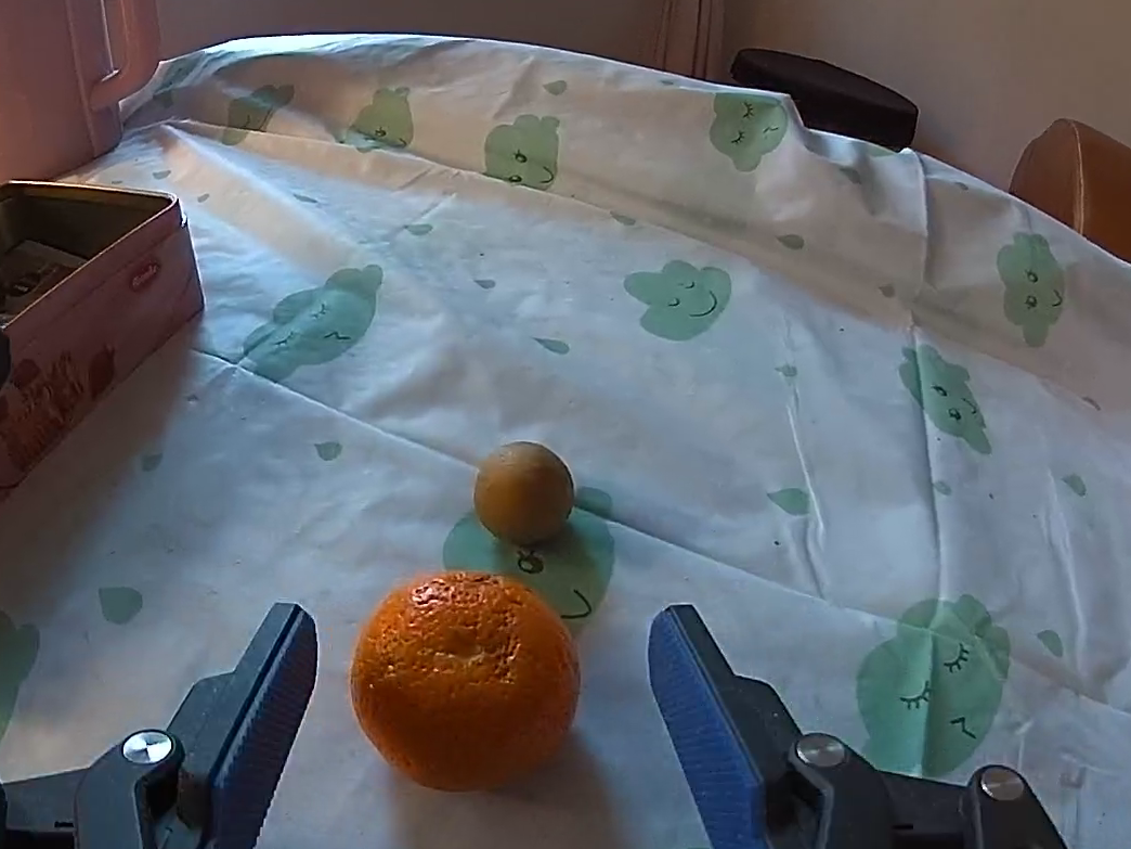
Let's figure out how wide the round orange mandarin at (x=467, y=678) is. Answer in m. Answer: 0.043
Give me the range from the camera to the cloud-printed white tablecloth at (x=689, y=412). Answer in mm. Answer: 213
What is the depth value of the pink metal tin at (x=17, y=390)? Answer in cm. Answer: 17.3
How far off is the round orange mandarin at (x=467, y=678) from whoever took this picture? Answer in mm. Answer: 113
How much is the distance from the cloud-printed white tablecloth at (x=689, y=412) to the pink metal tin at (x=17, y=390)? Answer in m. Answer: 0.219
